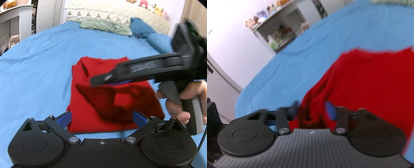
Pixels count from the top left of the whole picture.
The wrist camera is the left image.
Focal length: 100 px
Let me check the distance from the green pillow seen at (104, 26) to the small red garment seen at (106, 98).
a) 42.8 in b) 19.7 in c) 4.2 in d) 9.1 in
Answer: a)
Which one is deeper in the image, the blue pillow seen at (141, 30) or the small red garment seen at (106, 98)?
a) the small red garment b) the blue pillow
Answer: b)
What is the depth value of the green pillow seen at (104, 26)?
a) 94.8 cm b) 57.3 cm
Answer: a)
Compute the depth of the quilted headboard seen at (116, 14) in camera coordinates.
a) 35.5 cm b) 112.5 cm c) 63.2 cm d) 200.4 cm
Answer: b)
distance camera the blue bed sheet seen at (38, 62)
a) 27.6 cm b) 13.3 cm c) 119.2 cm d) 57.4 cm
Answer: a)
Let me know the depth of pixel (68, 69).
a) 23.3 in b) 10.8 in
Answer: b)
